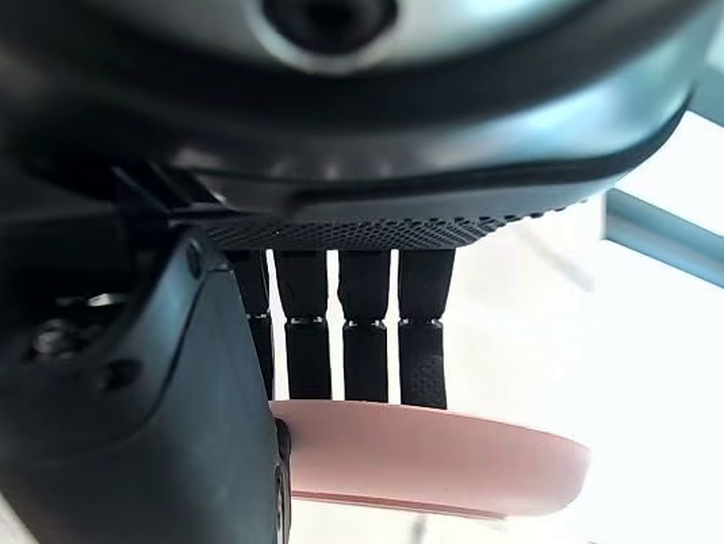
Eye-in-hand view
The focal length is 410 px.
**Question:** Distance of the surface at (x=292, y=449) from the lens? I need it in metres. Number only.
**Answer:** 0.096

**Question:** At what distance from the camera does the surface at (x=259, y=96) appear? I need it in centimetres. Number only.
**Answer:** 5.0

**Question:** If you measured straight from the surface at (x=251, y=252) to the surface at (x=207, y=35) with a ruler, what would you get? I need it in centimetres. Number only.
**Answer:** 7.6

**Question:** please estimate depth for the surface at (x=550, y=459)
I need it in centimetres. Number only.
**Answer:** 10.9

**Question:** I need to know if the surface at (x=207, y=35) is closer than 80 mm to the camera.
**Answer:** yes

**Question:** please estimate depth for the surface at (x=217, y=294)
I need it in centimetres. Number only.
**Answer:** 6.0

